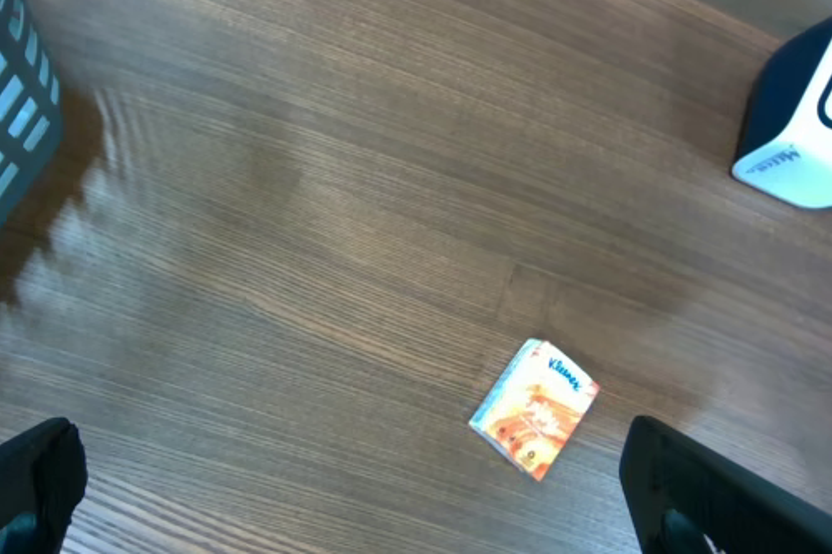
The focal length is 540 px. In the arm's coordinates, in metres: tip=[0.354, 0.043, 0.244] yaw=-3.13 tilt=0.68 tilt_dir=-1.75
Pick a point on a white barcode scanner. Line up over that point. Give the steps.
White barcode scanner: pixel (812, 137)
Going straight down, the gripper lands at: (288, 389)
Offset right in the image ≈ 0.353 m
Offset up in the image ≈ 0.173 m
Image right, in the arm's axes = (cos(yaw), sin(yaw)) = (cos(-3.13), sin(-3.13)) = (-1.000, -0.012)
Image up, in the arm's axes = (-sin(yaw), cos(yaw)) = (0.012, -1.000)
Move = offset right · image right + offset up · image up = 0.353 · (-1.000, -0.012) + 0.173 · (0.012, -1.000) = (-0.351, -0.177) m
Target = tip + move = (0.354, 0.043) + (-0.351, -0.177) = (0.003, -0.134) m
Length of the move = √((-0.351)² + (-0.177)²) = 0.393 m
Lined up before the move (within 0.02 m)? 0.393 ≥ 0.02, so no
